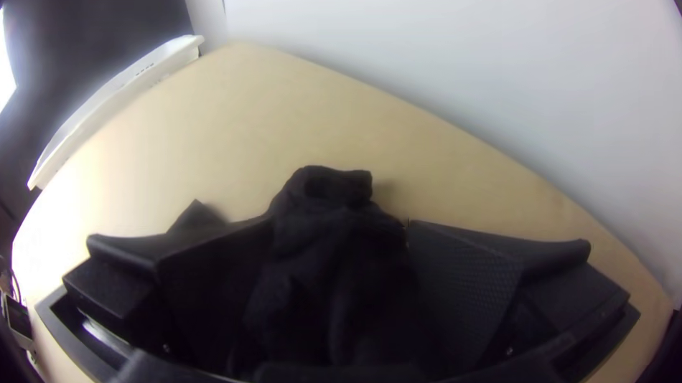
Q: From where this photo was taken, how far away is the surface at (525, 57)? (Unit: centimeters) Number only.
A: 20.6
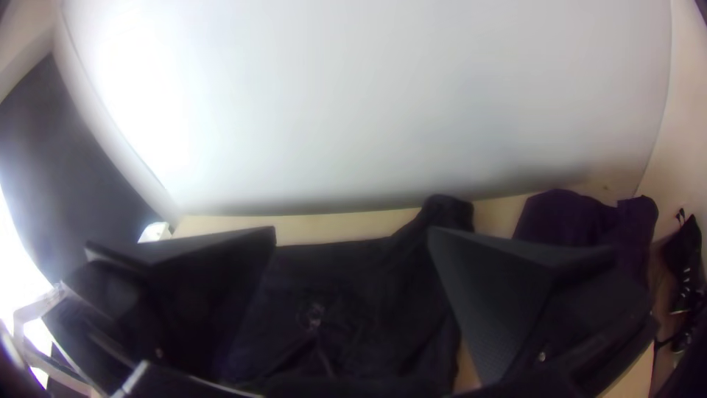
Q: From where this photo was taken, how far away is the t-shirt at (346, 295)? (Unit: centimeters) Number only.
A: 33.5
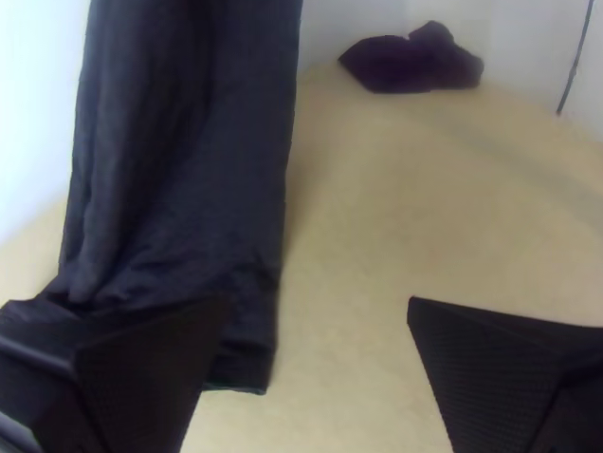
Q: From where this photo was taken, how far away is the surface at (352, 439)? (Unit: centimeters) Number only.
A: 19.2
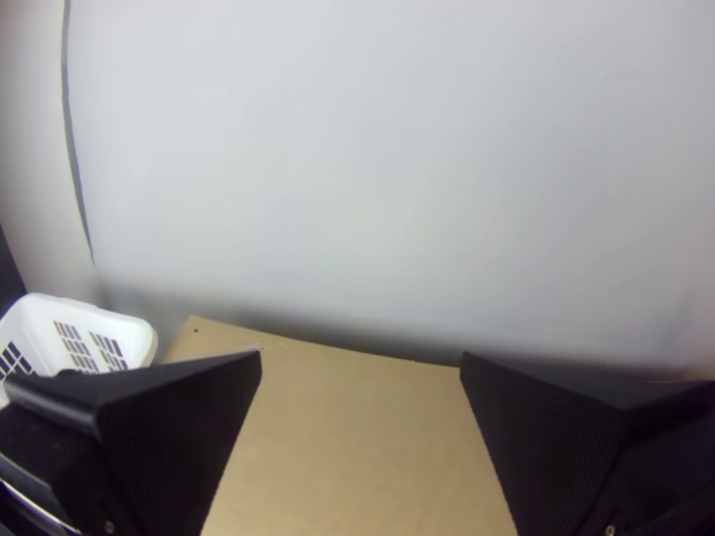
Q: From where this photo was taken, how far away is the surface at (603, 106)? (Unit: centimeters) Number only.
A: 33.8
